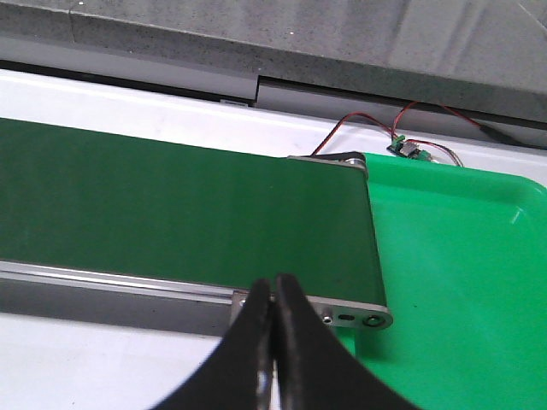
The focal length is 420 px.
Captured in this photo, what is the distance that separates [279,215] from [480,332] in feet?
0.66

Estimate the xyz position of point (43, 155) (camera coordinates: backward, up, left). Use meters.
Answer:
(-0.353, 0.033, 0.189)

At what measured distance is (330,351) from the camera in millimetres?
76

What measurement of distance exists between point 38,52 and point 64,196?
29.9 centimetres

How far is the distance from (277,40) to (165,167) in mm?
247

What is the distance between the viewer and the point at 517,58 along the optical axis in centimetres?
58.2

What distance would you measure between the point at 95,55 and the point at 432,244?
0.45 metres

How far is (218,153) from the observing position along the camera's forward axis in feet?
1.27

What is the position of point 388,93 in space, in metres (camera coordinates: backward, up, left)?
(-0.532, 0.128, -0.148)

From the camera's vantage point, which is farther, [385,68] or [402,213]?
[385,68]

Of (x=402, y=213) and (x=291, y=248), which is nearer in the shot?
(x=291, y=248)

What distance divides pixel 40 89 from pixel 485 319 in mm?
555

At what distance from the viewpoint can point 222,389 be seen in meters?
0.06

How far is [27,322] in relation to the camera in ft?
1.05

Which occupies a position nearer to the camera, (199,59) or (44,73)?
(199,59)

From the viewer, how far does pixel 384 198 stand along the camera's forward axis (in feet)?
1.56

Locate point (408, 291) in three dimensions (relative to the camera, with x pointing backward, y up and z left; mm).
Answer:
(-385, -88, -125)

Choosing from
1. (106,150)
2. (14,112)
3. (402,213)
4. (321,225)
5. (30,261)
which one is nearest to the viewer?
(30,261)

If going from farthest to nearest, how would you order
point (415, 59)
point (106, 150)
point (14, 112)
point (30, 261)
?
point (415, 59) → point (14, 112) → point (106, 150) → point (30, 261)

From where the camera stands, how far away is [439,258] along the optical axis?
0.42m

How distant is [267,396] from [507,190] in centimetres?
49.9

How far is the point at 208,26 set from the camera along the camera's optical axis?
0.52 m

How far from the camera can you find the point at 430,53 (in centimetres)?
55.5
